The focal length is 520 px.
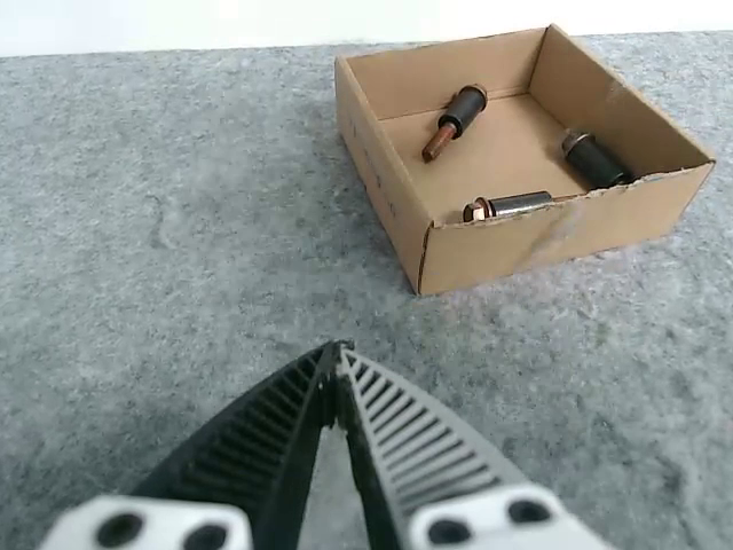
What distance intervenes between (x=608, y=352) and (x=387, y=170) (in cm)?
13.3

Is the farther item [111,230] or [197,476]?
[111,230]

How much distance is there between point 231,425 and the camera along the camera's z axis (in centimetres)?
9.7

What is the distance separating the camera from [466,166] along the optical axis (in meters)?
0.317

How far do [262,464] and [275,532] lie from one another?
0.47 inches

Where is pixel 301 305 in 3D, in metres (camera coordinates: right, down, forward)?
(-0.032, 0.015, 0.252)

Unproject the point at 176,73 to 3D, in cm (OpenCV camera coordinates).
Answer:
(-14.3, -15.0, 38.8)

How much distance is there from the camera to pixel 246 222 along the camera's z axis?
0.288 metres

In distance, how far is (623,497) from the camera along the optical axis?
19.6 centimetres

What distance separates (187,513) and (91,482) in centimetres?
15.7

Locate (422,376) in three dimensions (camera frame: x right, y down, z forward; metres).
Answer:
(0.024, 0.045, 0.227)

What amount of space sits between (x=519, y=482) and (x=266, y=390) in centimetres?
5.3

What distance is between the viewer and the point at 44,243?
277 mm

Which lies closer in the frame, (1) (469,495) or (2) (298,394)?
(1) (469,495)

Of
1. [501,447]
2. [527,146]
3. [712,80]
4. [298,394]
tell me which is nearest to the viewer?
[298,394]

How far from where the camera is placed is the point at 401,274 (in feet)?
0.869

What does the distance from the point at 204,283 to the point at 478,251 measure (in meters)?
0.136

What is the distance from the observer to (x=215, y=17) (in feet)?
1.314

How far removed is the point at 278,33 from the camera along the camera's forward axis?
0.413 metres

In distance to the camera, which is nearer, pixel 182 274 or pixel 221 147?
pixel 182 274

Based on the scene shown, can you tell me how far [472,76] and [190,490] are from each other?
0.327m

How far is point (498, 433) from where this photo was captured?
21.1 cm

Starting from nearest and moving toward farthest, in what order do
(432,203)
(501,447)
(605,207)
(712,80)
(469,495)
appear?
1. (469,495)
2. (501,447)
3. (605,207)
4. (432,203)
5. (712,80)
